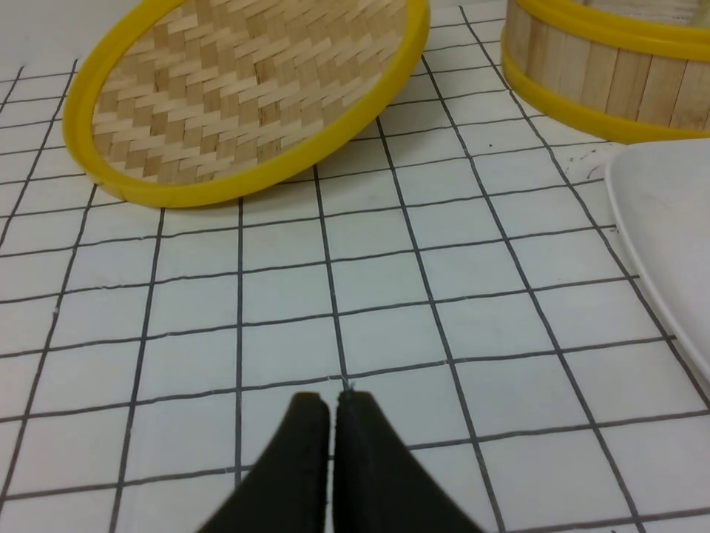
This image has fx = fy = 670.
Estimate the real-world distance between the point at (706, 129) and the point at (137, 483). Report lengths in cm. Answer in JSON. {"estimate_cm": 35.9}
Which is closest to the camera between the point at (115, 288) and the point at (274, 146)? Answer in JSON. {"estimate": "point at (115, 288)"}
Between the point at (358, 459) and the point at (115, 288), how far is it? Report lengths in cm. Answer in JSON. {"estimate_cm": 29.3}
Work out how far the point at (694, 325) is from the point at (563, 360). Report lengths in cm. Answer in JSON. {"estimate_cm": 6.0}
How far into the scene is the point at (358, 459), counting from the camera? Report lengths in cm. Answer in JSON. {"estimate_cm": 9.0}
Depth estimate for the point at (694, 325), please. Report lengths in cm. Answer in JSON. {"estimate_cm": 30.5}
